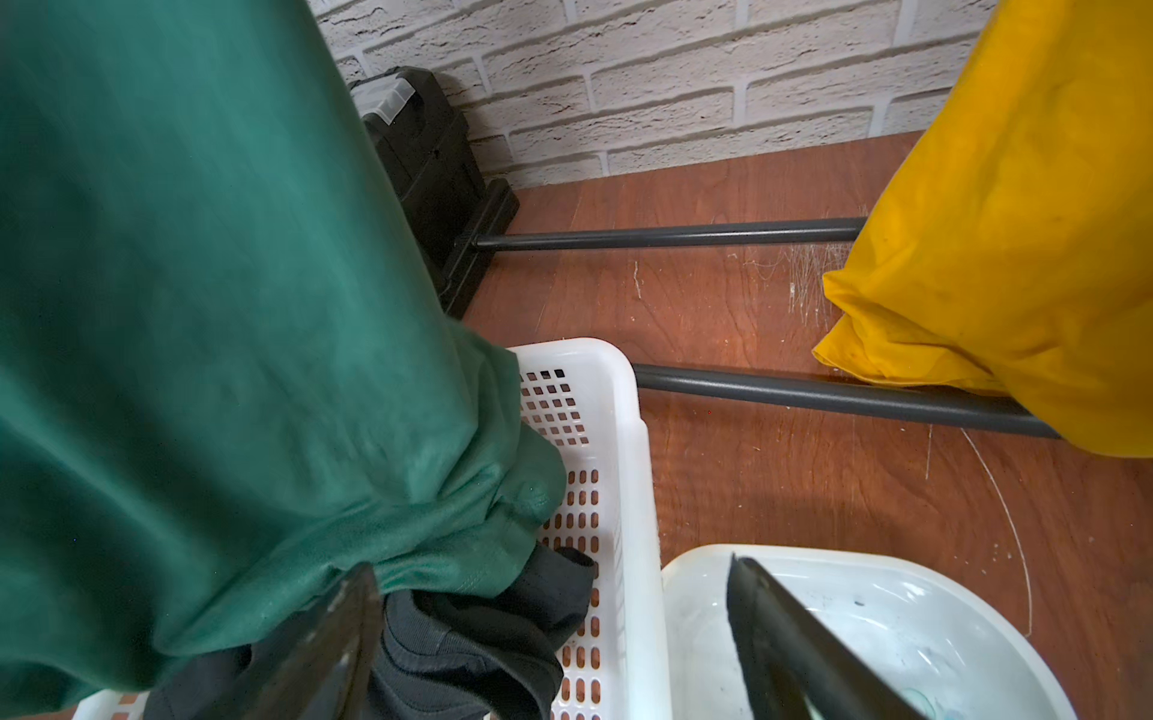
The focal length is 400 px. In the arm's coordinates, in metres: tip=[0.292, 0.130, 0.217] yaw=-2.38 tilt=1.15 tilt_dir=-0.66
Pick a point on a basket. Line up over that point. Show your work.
Basket: at (578, 383)
Where the gripper would land: (631, 633)
Offset right in the image: about -0.026 m
Offset up in the image: about 0.137 m
Image right, in the arm's axes = (cos(yaw), sin(yaw)) = (cos(-2.38), sin(-2.38)) = (-0.724, -0.690)
Image up, in the arm's axes = (-sin(yaw), cos(yaw)) = (0.690, -0.724)
Move = offset right * image right + offset up * image up = -0.026 * (-0.724, -0.690) + 0.137 * (0.690, -0.724) = (0.113, -0.081) m
Goal = tip + move = (0.292, 0.130) + (0.113, -0.081) = (0.405, 0.049) m
Length of the move = sqrt(0.113^2 + (-0.081)^2) = 0.139 m
Lined up before the move (within 0.02 m)? 0.139 >= 0.02, so no
